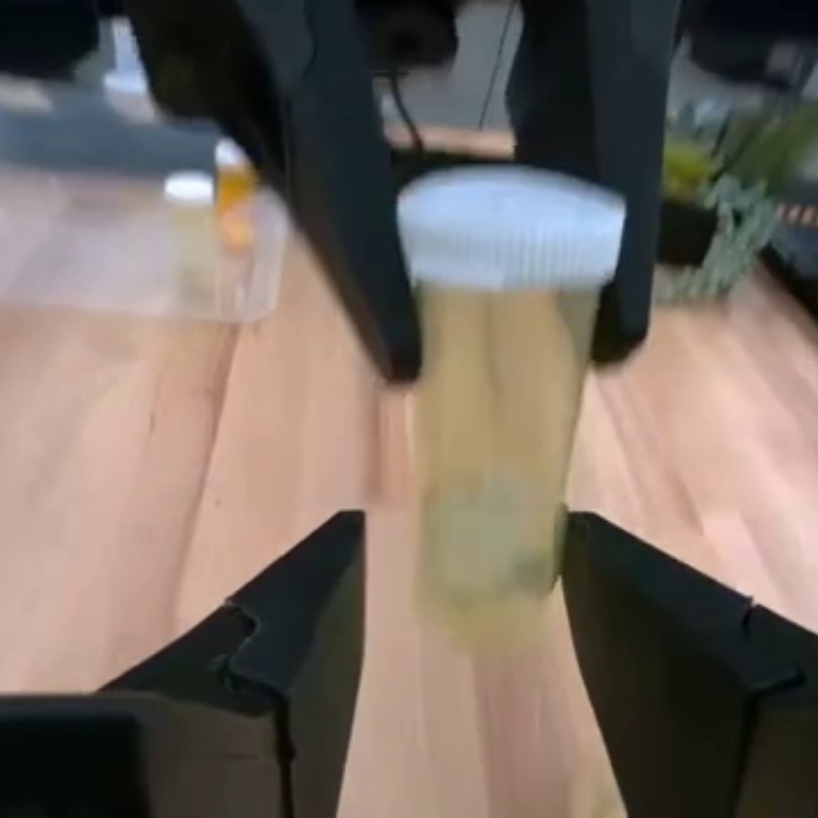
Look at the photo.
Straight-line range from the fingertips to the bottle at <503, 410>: 2.6 cm.
